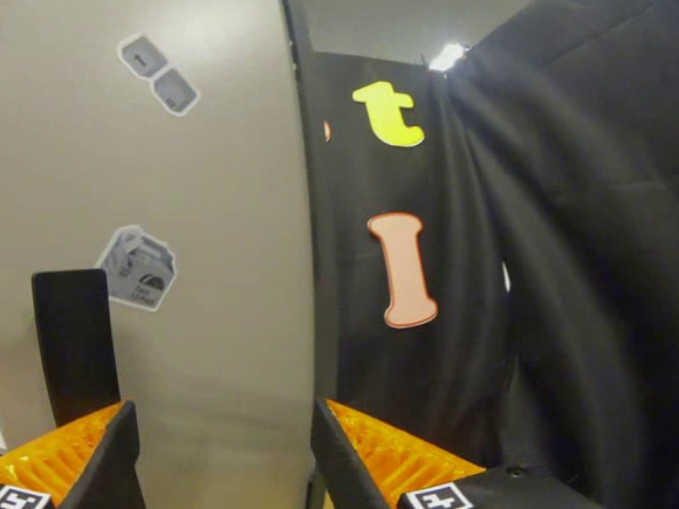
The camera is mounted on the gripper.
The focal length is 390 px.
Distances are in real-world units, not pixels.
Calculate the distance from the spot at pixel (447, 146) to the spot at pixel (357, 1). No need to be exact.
0.85 m

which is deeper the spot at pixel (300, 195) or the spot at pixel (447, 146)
The spot at pixel (447, 146)

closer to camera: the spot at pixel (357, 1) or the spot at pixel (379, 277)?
The spot at pixel (379, 277)

